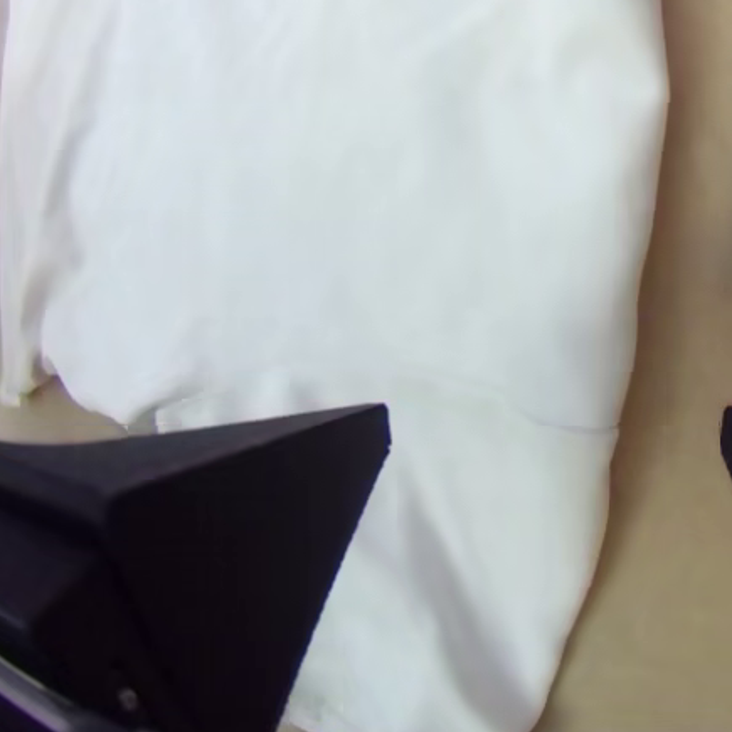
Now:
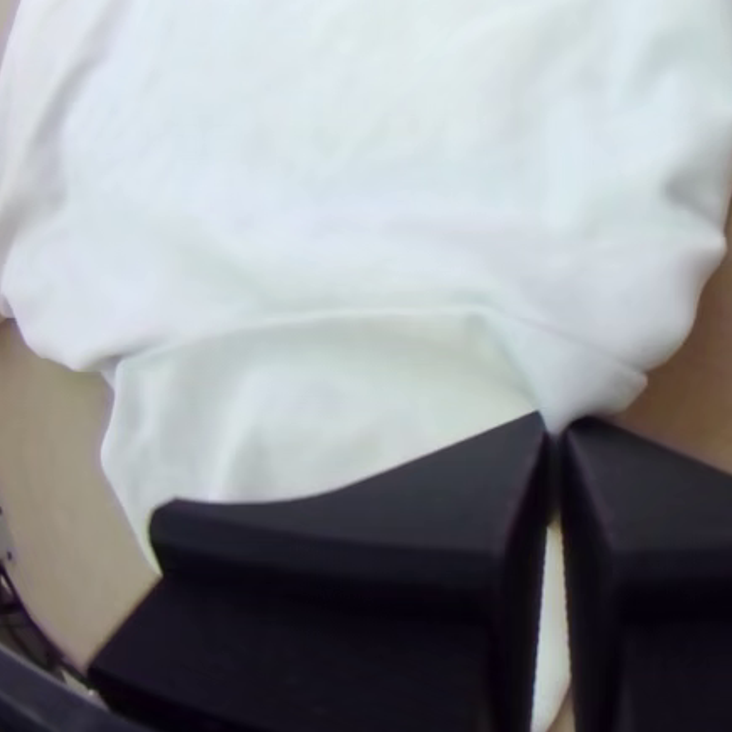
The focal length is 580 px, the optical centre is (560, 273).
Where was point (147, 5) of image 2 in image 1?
[122, 67]
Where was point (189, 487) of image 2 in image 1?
hidden
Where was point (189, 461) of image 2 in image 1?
hidden
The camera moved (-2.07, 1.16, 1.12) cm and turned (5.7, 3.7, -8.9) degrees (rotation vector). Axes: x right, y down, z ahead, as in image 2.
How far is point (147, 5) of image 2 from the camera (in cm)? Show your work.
In image 1: (122, 67)
Lens distortion: too large to triangulate
Depth ≈ 20.8 cm
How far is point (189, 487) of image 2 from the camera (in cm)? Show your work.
In image 1: hidden, so can't triangulate
Depth ≈ 16.3 cm
